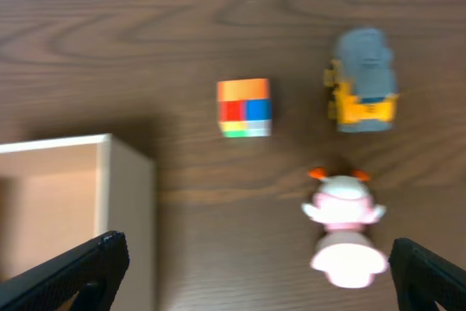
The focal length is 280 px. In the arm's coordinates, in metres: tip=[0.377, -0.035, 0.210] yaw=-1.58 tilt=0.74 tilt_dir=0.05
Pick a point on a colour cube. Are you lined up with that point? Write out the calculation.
Colour cube: at (242, 94)
Where the gripper would land if it went straight down: (268, 248)
Offset right in the image ≈ -0.025 m
Offset up in the image ≈ 0.157 m
Image right, in the arm's axes = (cos(yaw), sin(yaw)) = (cos(-1.58), sin(-1.58)) = (-0.009, -1.000)
Image up, in the arm's axes = (-sin(yaw), cos(yaw)) = (1.000, -0.009)
Move = offset right × image right + offset up × image up = -0.025 × (-0.009, -1.000) + 0.157 × (1.000, -0.009) = (0.157, 0.024) m
Goal = tip + move = (0.377, -0.035) + (0.157, 0.024) = (0.534, -0.011) m
Length of the move = √(0.157² + 0.024²) = 0.159 m
Lined up (within 0.02 m)? 0.159 ≥ 0.02, so no
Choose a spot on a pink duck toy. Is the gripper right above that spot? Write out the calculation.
Pink duck toy: at (348, 259)
Where the gripper would land if it went straight down: (268, 248)
Offset right in the image ≈ 0.071 m
Offset up in the image ≈ -0.008 m
Image right, in the arm's axes = (cos(yaw), sin(yaw)) = (cos(-1.58), sin(-1.58)) = (-0.009, -1.000)
Image up, in the arm's axes = (-sin(yaw), cos(yaw)) = (1.000, -0.009)
Move = offset right × image right + offset up × image up = 0.071 × (-0.009, -1.000) + (-0.008) × (1.000, -0.009) = (-0.009, -0.071) m
Goal = tip + move = (0.377, -0.035) + (-0.009, -0.071) = (0.368, -0.106) m
Length of the move = √((-0.009)² + (-0.071)²) = 0.072 m
Lined up (within 0.02 m)? 0.072 ≥ 0.02, so no
